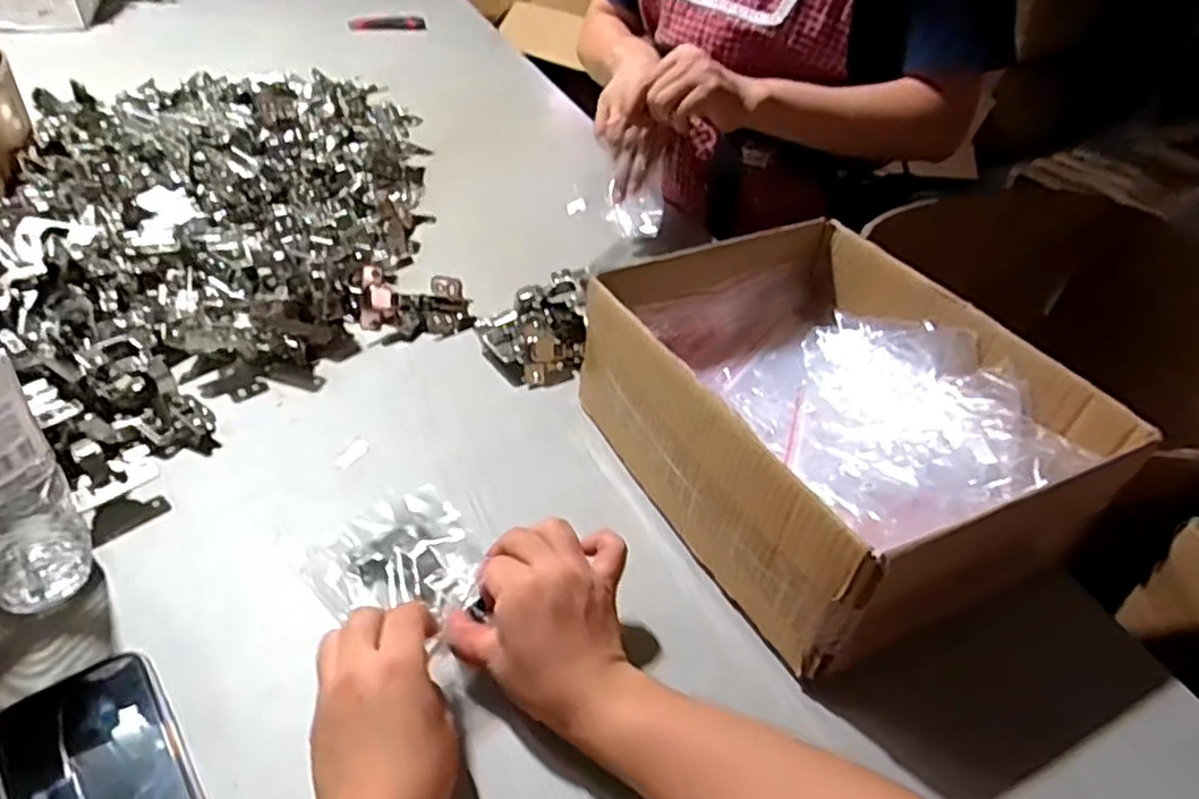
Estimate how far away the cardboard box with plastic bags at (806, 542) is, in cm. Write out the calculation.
Opposite edges: (689, 249), (987, 599)
Real span ~ 35.2 cm
Span in pixels = sqrt((987 - 689)**2 + (599 - 249)**2) = 460 px
Focal length ~ 730 px
Distance = focal length * real span / span in pixels = 730 * 35.2 / 460 = 55.9 cm
